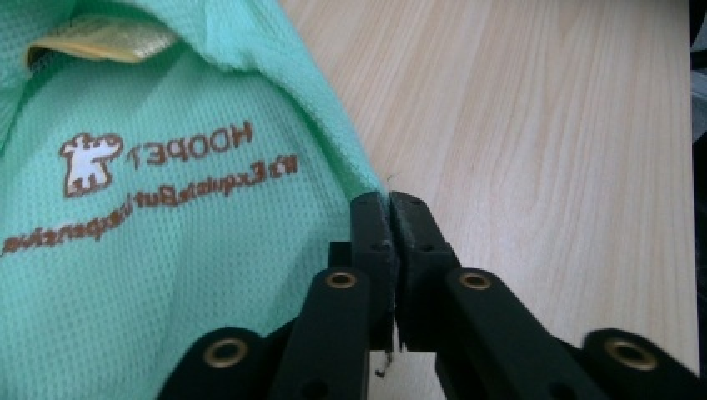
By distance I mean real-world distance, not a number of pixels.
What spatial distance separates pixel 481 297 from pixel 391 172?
0.271ft

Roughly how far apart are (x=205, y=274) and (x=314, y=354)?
0.054 meters

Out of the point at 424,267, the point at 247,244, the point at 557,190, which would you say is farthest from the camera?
the point at 557,190

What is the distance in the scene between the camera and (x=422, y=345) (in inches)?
3.10

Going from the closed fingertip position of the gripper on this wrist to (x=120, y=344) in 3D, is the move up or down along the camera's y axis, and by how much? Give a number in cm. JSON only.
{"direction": "down", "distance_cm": 2.8}

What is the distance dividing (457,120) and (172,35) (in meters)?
0.114

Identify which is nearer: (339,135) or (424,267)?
(424,267)

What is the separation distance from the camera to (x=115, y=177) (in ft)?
0.349

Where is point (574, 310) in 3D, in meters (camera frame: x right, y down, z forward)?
(0.079, 0.040, 0.129)

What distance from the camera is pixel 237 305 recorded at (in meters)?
0.094

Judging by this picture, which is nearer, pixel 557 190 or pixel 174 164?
pixel 174 164

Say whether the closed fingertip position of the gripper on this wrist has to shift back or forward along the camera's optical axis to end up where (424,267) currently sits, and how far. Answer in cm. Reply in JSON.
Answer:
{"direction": "back", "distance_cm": 3.7}

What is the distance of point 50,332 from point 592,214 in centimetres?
18.1

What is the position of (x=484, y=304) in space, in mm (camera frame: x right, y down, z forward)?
(23, 18, 63)

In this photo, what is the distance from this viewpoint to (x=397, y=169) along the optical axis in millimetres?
143

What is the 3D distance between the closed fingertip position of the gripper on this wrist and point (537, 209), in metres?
0.070

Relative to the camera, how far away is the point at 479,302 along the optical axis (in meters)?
0.064

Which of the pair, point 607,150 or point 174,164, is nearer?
point 174,164

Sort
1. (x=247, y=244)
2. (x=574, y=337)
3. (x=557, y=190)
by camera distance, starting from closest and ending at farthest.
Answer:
(x=247, y=244)
(x=574, y=337)
(x=557, y=190)

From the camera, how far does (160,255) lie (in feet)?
0.319

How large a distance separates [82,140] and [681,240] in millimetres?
222

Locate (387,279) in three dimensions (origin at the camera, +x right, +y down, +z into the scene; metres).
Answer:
(0.007, 0.017, 0.078)

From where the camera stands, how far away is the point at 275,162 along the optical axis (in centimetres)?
10.5

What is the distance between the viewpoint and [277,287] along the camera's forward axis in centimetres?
9.6

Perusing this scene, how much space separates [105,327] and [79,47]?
89mm

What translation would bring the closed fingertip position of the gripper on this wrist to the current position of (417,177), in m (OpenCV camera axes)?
(0.016, -0.016, 0.029)

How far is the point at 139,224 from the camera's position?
0.329 feet
